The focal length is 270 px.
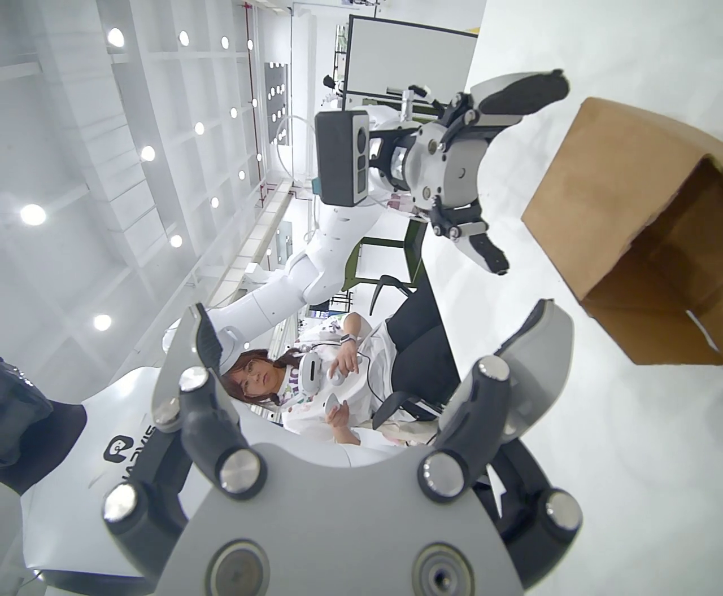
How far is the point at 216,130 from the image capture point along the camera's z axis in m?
5.126

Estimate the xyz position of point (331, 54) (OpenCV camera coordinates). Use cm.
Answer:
(-58.2, -429.7, 497.9)

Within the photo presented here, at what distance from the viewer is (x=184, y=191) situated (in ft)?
15.354

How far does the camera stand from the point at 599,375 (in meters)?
0.201

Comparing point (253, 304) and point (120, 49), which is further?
point (120, 49)

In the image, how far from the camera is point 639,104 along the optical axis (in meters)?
0.174

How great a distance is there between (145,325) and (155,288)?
656 millimetres

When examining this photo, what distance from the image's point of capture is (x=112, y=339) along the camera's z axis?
388.7 cm

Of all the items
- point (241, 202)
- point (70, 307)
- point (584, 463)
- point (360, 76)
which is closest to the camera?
point (584, 463)

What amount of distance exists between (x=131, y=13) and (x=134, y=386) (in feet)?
18.299

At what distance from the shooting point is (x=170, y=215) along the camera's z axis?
4675mm

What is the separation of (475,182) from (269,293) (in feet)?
1.461

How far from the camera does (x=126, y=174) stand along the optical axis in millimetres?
3883

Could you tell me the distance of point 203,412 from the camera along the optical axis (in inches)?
2.66

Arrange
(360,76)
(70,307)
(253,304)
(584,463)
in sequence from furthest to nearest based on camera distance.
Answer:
(70,307), (360,76), (253,304), (584,463)

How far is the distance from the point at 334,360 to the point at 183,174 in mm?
5195

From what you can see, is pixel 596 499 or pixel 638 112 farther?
pixel 596 499

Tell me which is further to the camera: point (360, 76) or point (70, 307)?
point (70, 307)

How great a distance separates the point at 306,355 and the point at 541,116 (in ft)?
3.077

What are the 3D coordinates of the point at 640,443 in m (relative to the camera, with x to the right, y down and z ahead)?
(0.187, 0.111, 0.162)

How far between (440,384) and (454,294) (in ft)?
1.307

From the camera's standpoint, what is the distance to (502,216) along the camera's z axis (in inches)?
13.63

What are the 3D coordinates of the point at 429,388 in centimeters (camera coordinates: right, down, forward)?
(19.9, 31.5, 78.2)
